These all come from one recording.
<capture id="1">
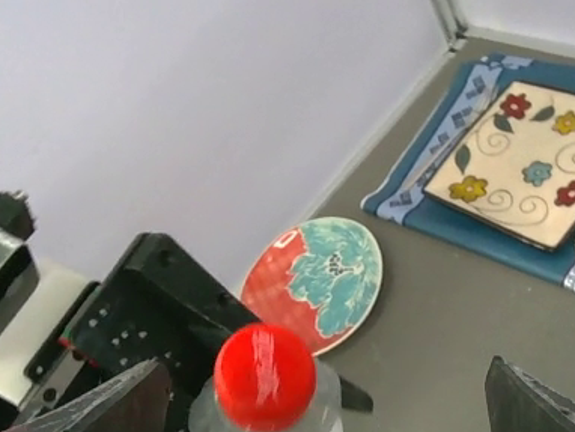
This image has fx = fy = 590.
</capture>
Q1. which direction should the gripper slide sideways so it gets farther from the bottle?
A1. Right.

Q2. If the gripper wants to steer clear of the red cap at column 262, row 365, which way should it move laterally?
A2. Right.

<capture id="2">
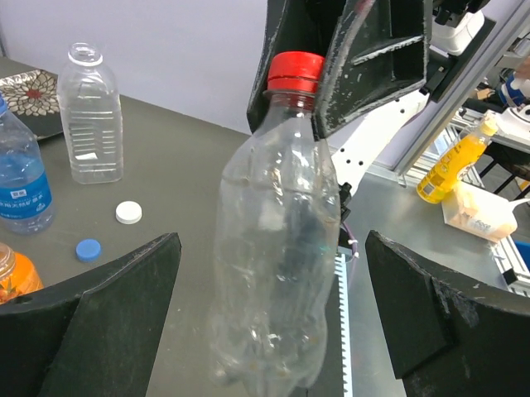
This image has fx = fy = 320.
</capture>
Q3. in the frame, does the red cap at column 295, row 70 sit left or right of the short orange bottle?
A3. Right.

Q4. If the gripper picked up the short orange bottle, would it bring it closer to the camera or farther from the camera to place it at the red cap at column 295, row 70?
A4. Closer.

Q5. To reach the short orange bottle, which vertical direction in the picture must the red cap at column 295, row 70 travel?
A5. Down.

